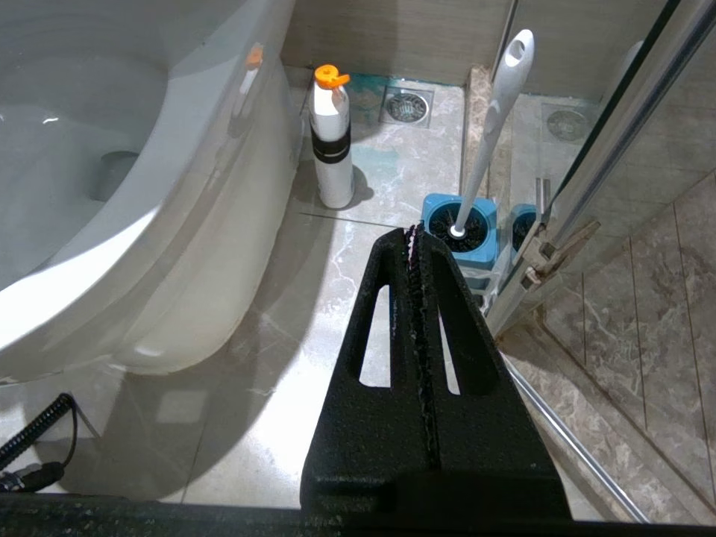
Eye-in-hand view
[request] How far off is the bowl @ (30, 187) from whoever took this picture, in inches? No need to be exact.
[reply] 22 in, roughly.
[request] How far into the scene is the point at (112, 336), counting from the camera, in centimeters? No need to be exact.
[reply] About 42 cm from the camera.
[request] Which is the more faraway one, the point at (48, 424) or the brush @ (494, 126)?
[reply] It's the point at (48, 424).
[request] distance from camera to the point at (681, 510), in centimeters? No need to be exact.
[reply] Its depth is about 59 cm.
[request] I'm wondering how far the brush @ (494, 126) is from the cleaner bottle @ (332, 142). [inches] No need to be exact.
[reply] 11 in or so.
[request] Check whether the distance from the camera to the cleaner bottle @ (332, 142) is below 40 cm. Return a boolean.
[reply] false
